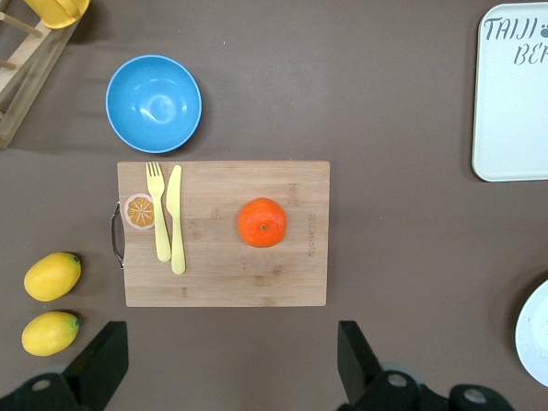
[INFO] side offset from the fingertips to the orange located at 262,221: right by 0.8 in
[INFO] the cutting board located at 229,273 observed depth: 22.6 in
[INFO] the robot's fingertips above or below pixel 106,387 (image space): above
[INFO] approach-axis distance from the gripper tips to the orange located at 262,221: 13.3 in
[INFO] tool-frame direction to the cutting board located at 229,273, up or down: down
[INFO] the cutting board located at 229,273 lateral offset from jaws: left by 1.3 in
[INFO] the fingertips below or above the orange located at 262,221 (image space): below
